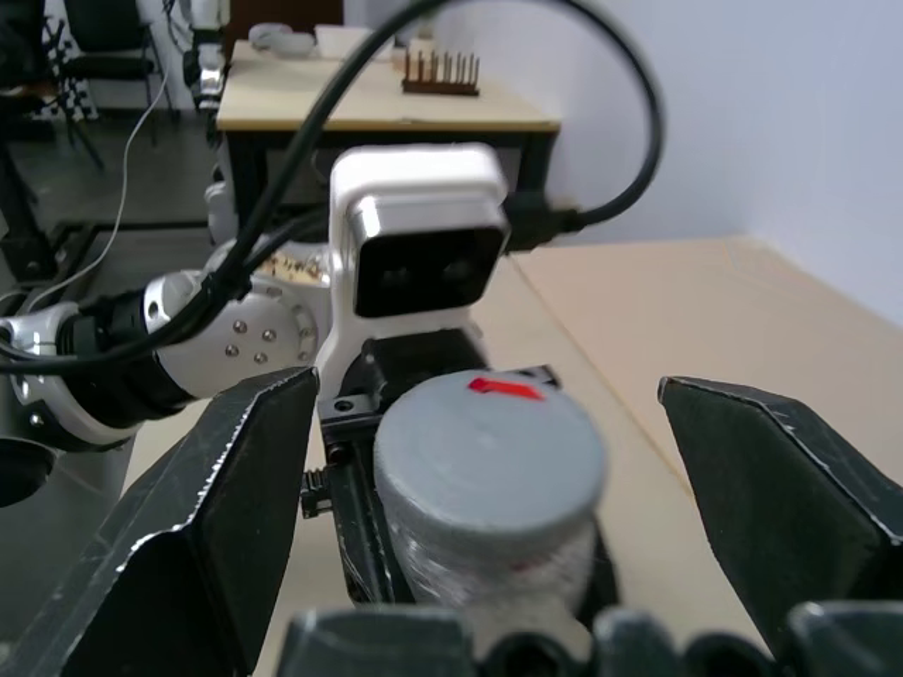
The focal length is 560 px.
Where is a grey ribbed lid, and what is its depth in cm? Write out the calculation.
Pixel: (494, 473)
Edge pixels: (376, 464), (605, 464)
Apparent span = 605 - 376 = 229 px
Physical span ≈ 4.2 cm
Distance from the camera = focal length * physical span / apparent span = 560 * 4.2 / 229 = 10.3 cm
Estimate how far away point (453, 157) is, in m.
0.149
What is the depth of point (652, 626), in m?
0.052
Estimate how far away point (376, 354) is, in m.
0.166
